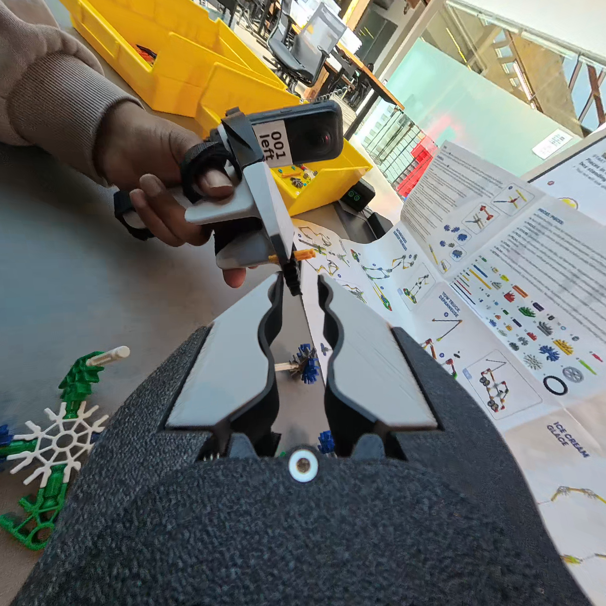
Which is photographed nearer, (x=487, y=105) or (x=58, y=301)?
(x=58, y=301)

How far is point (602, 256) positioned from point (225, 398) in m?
0.38

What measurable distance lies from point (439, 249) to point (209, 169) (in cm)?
35.1

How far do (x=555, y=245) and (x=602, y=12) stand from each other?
4918 mm

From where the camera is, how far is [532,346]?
28.2cm

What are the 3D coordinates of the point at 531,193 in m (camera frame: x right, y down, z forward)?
(0.273, -0.131, 0.303)

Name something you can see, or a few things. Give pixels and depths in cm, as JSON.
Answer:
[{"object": "folded instruction sheet", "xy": [491, 295], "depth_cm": 32.0}, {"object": "black connector", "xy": [292, 274], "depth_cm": 14.3}]

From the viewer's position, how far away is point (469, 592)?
0.04 m

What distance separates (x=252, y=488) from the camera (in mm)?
48

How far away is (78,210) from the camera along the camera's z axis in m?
0.22

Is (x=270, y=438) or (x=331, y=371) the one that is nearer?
(x=331, y=371)

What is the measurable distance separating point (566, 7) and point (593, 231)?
16.983 ft

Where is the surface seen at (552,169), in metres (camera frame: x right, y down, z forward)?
(0.332, -0.177, 0.338)

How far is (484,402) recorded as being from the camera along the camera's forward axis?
0.997 feet

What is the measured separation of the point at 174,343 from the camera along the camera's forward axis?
203 millimetres

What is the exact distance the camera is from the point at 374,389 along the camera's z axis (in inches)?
2.84

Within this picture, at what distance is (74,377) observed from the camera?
0.485 feet

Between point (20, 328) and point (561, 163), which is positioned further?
point (561, 163)
